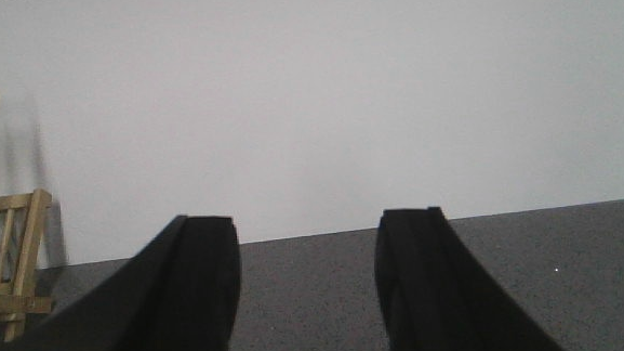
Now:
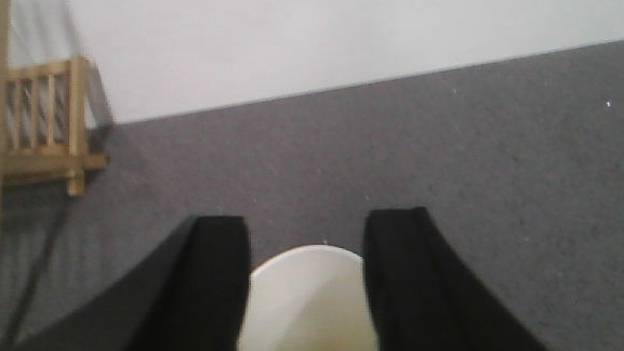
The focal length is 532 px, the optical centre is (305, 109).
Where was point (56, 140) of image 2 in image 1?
[3, 279]
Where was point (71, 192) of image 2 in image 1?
[8, 336]
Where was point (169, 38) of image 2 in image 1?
[136, 179]
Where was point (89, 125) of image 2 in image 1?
[40, 264]
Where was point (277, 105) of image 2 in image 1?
hidden
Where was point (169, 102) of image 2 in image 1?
[126, 243]
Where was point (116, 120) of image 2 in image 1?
[69, 262]
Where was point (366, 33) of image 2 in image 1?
[327, 185]
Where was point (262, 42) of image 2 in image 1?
[227, 188]
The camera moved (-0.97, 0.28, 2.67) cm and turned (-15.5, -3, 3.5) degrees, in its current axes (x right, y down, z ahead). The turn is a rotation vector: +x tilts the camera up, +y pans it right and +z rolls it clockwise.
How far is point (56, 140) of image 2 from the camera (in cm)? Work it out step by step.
Same point in image 1: (3, 279)
Lens distortion: small
Corrected for the turn = (3, 279) rotated by (15.5, 3, -3.5) degrees = (59, 143)
Disparity in x = 59 - 56 = 3 px, too small to triangulate
Estimated depth ≈ 69.8 cm
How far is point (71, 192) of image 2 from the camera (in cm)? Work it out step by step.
Same point in image 1: (8, 336)
Lens distortion: small
Corrected for the turn = (8, 336) rotated by (15.5, 3, -3.5) degrees = (73, 191)
Disparity in x = 73 - 71 = 2 px, too small to triangulate
Estimated depth ≈ 62.8 cm
